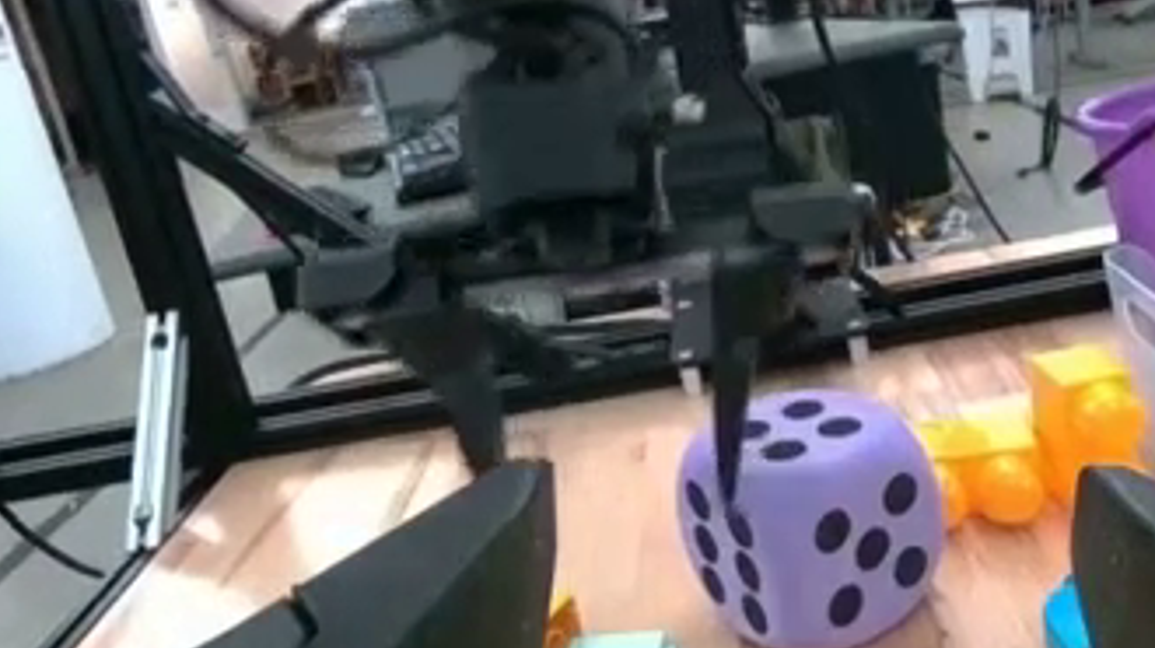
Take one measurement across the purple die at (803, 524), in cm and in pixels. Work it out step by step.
Physical size ≈ 10.1 cm
Endpoints: (697, 578), (929, 462)
Size in pixels = sqrt((929 - 697)^2 + (578 - 462)^2) = 259 px
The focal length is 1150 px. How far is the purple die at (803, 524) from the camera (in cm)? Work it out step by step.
Distance = focal length * physical size / size in pixels = 1150 * 10.1 / 259 = 44.8 cm
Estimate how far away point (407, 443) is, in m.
0.730
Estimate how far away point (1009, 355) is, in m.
0.690
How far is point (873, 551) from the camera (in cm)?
42.4
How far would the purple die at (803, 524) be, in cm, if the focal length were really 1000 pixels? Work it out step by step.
Distance = focal length * physical size / size in pixels = 1000 * 10.1 / 259 = 39.0 cm
